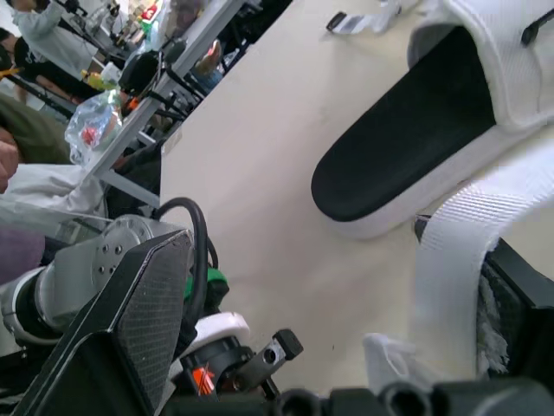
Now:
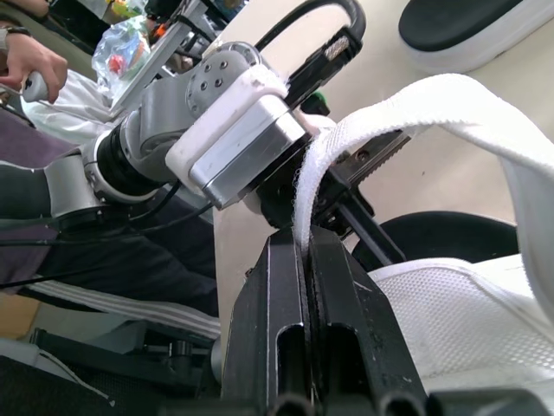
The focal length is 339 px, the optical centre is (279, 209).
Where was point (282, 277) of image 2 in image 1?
on the gripper
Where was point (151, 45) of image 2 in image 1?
[123, 118]
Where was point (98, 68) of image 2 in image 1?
[71, 140]
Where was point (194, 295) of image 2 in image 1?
hidden
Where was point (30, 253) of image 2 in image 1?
out of view
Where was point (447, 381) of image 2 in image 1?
out of view
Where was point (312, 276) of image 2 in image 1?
on the gripper
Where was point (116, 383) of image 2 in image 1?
out of view
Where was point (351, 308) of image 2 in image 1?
on the gripper
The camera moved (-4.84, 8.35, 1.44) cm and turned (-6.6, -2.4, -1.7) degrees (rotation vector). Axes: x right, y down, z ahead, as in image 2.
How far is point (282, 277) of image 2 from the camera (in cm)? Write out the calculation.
Match in image 1: it moves with the camera, so can't triangulate
Depth by eye ≈ 6.9 cm
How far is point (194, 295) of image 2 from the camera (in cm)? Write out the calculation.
Match in image 1: hidden, so can't triangulate
Depth by eye ≈ 79.1 cm
